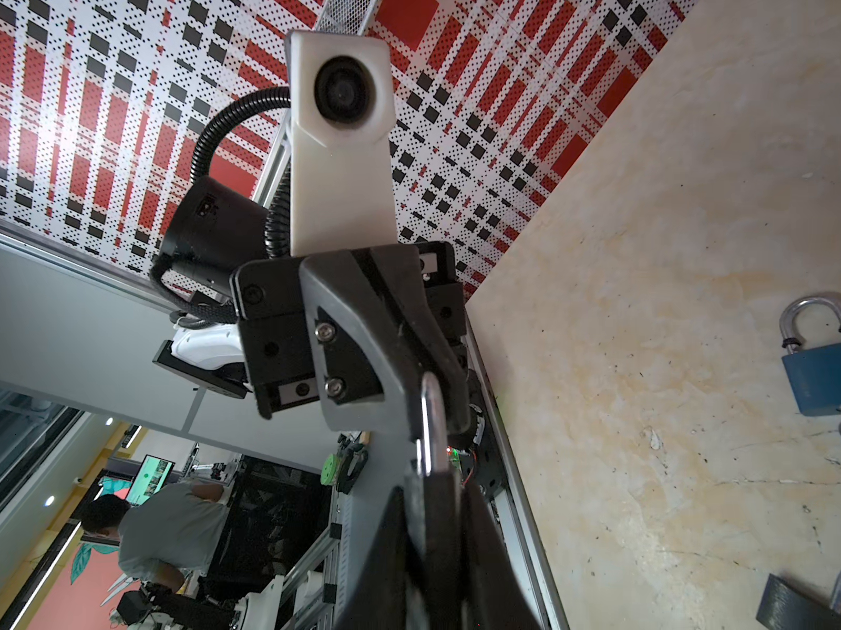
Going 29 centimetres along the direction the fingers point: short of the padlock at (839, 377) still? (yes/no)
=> no
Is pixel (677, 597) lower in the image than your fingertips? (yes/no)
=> yes
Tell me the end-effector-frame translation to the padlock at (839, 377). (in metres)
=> right by 0.266 metres / down by 0.051 metres / forward by 0.118 metres
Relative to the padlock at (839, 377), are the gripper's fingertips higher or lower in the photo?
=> lower
